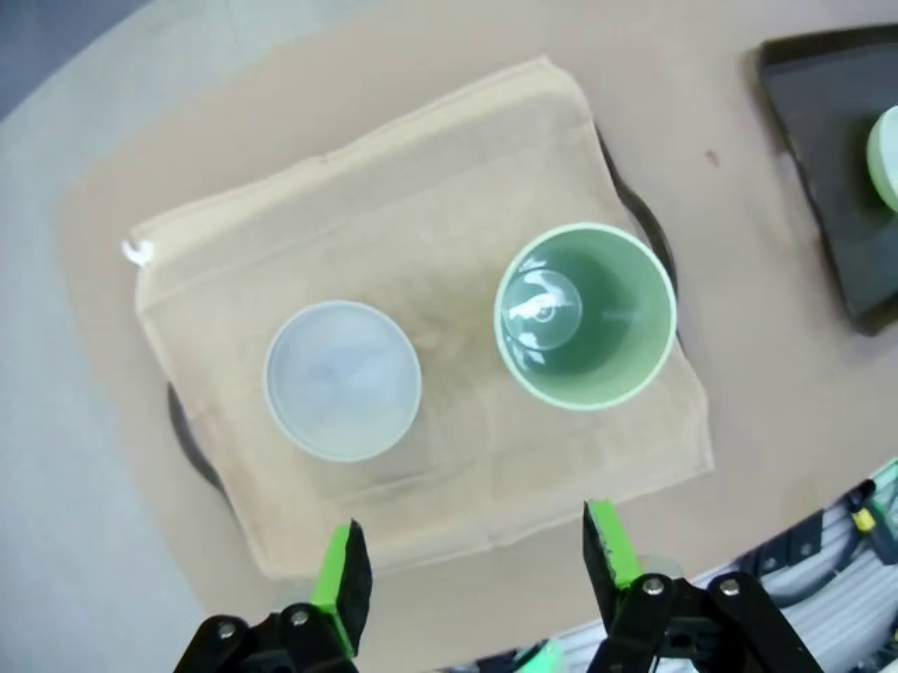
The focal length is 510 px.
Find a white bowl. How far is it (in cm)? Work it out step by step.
Location: (341, 365)
Opposite edges: (342, 300), (342, 461)
Size in pixels = 461 - 300 = 161 px
Real size ≈ 12.4 cm
Distance = focal length * real size / size in pixels = 510 * 12.4 / 161 = 39.3 cm
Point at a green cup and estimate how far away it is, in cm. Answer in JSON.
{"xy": [559, 342], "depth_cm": 36.9}
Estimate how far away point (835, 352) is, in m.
0.426
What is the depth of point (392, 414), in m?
0.381
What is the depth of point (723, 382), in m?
0.420
